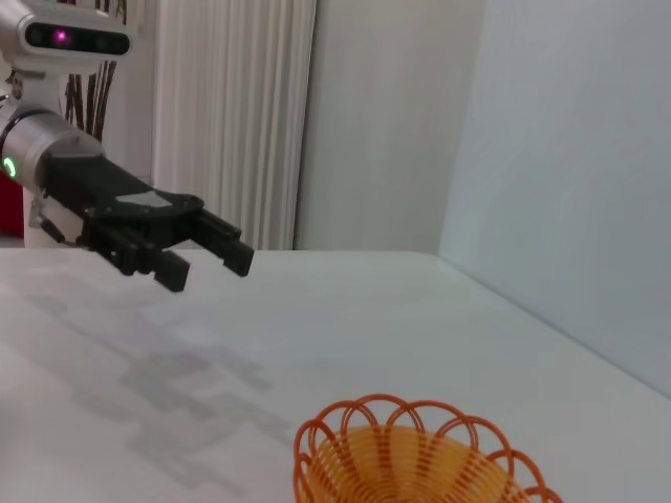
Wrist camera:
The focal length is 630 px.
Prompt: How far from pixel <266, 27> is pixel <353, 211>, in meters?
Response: ~0.575 meters

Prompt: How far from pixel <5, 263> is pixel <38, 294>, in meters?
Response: ~0.102 meters

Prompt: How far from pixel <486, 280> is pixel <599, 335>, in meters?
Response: ~0.186 meters

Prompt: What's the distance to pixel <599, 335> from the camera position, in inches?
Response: ~23.9 inches

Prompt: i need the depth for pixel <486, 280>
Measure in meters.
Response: ~0.773 meters

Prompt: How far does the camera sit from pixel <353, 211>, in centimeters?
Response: ~161.1 centimeters

